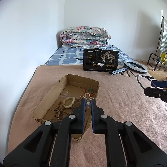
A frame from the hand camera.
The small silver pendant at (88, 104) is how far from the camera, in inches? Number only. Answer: 4.9
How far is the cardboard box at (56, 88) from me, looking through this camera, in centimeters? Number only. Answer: 32.8
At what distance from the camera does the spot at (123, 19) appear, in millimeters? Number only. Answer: 1096
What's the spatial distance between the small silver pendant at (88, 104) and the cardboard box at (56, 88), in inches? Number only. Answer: 9.4
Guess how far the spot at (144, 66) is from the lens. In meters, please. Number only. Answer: 0.612
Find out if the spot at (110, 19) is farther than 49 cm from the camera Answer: Yes.
